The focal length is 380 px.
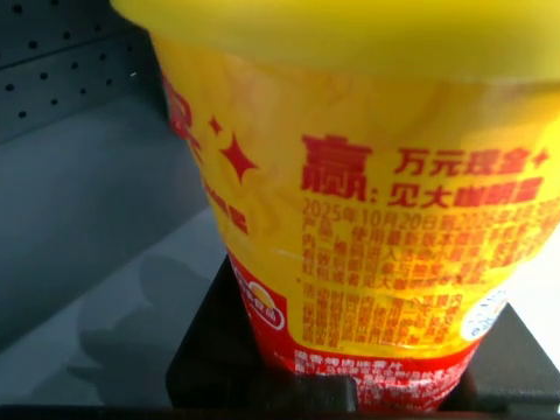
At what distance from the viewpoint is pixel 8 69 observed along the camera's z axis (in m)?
0.276

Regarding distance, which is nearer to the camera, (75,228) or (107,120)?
(75,228)

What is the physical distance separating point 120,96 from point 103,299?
7.85 inches

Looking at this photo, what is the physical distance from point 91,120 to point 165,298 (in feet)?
0.589

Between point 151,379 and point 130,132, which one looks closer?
point 151,379

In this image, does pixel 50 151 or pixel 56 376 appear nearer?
pixel 56 376

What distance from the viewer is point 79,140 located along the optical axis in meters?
0.318

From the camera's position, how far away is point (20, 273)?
9.39 inches

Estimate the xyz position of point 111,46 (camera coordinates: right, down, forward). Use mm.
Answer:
(-137, -134, 324)

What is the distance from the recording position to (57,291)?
23.6cm

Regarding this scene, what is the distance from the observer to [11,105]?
0.289m

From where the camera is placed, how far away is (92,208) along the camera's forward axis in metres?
0.279

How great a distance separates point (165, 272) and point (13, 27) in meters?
0.188

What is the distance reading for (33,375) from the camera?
205 millimetres

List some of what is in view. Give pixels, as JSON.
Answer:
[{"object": "held can", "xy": [406, 210]}]

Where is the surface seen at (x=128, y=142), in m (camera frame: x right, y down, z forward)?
(-0.124, -0.055, 0.327)

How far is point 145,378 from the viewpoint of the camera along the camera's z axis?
0.214 meters

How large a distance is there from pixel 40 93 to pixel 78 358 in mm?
201
